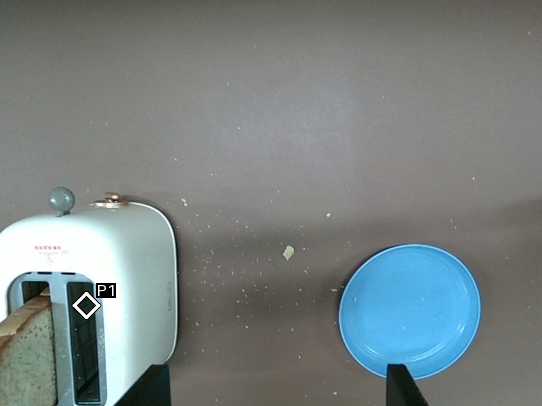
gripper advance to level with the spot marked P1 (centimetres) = 21.4
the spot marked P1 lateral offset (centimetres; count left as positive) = 21.5
